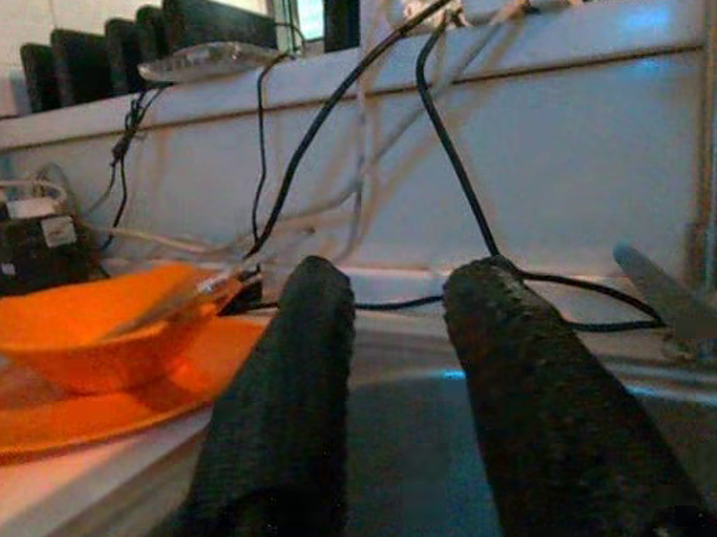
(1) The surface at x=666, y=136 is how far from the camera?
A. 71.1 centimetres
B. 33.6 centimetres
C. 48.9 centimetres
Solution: B
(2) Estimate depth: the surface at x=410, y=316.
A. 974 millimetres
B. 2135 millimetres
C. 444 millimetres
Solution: C
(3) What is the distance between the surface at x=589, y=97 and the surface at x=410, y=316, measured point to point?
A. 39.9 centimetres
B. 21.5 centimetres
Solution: B
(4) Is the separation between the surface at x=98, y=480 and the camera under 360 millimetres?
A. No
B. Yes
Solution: B
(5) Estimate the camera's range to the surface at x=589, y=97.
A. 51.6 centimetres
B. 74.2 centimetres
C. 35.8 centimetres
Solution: C
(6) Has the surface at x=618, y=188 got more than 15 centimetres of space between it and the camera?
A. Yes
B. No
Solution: A
